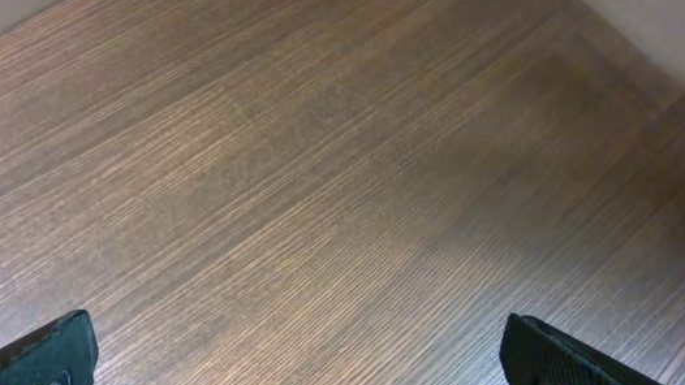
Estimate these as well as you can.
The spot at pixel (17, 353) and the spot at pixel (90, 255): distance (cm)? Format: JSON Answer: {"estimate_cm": 24.2}
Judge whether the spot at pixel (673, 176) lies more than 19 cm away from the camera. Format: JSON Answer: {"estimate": true}
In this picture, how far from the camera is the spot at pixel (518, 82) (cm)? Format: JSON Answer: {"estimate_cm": 37.0}
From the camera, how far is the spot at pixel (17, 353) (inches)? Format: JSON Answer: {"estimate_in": 2.6}
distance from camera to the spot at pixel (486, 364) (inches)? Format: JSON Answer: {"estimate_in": 11.9}
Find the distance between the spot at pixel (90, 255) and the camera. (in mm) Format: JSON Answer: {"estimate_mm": 277}
